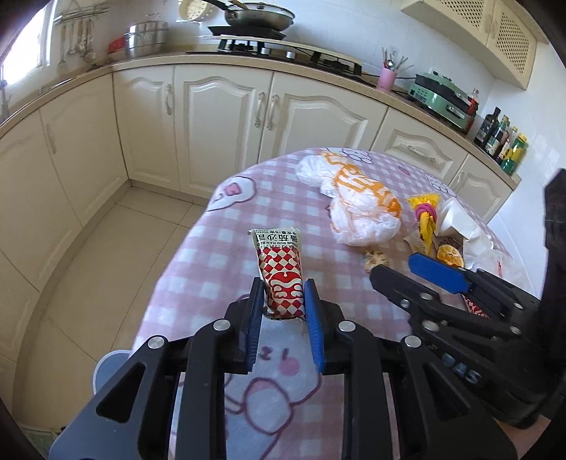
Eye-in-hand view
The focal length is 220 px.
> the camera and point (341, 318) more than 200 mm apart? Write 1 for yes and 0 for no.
0
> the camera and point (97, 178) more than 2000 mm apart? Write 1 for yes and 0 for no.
0
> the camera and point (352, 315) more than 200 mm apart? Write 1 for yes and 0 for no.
0
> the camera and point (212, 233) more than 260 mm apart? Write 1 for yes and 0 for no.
0
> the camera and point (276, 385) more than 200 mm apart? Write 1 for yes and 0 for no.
0
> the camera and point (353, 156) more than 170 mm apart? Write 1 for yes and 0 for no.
1
